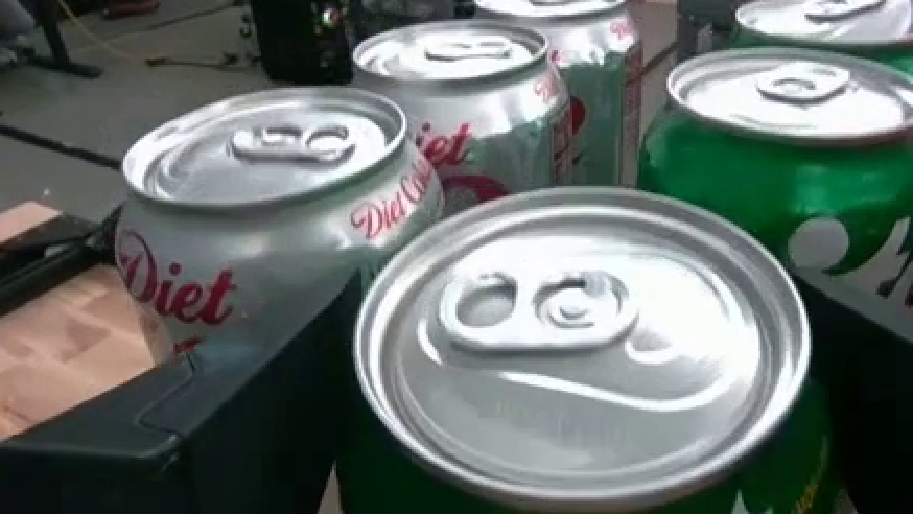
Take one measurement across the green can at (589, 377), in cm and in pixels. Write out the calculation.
True size ≈ 5.2 cm
Edge pixels: (356, 377), (809, 377)
Size in pixels = 809 - 356 = 453 px
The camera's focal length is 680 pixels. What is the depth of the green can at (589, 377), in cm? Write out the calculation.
Distance from the camera = focal length * true size / size in pixels = 680 * 5.2 / 453 = 7.8 cm
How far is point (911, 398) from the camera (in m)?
0.076
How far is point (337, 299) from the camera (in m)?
0.091
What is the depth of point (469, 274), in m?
0.093
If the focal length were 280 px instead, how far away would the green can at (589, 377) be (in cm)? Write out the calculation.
Distance from the camera = focal length * true size / size in pixels = 280 * 5.2 / 453 = 3.2 cm
